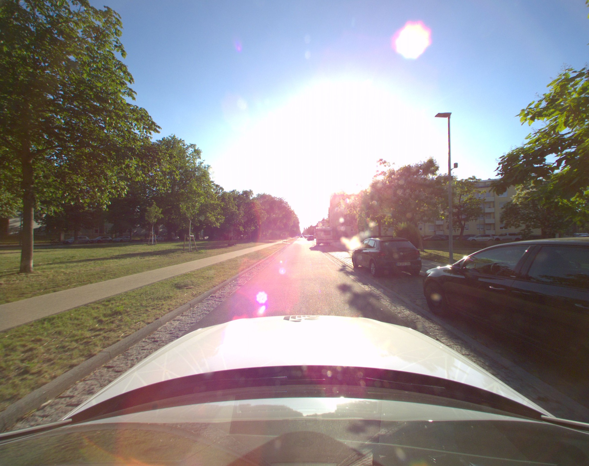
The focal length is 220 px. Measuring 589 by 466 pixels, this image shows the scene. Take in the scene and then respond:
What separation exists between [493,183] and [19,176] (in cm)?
1690

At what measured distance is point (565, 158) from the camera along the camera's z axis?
6164 millimetres

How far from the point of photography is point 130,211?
3742cm

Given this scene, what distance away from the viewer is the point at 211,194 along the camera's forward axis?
174ft

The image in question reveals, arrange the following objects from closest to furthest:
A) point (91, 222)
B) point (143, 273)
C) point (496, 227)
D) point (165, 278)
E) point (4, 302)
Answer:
point (4, 302) < point (165, 278) < point (143, 273) < point (91, 222) < point (496, 227)

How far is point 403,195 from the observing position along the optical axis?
12697 millimetres

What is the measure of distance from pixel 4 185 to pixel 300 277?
1021 cm

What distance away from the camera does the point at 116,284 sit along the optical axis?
6.40 m

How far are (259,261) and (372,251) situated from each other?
24.8 feet

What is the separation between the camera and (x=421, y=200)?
12417mm

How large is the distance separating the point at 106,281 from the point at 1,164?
5.31 meters

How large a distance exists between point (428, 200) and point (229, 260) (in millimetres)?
11976

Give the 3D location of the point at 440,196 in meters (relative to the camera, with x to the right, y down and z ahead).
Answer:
(8.54, -2.11, 13.22)

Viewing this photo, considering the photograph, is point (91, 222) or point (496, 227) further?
point (496, 227)

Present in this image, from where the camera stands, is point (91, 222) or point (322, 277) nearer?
point (322, 277)

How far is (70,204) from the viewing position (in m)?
9.68

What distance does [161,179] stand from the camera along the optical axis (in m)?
9.59

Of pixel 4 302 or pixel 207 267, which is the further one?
pixel 207 267

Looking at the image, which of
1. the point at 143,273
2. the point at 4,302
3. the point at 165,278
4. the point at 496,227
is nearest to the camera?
the point at 4,302

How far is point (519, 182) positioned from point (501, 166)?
875mm

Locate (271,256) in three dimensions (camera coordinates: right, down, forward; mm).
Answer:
(-2165, 1967, 17684)

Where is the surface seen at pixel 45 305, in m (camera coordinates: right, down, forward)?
(-5.14, 1.46, 4.47)

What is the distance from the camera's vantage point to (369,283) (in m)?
7.08
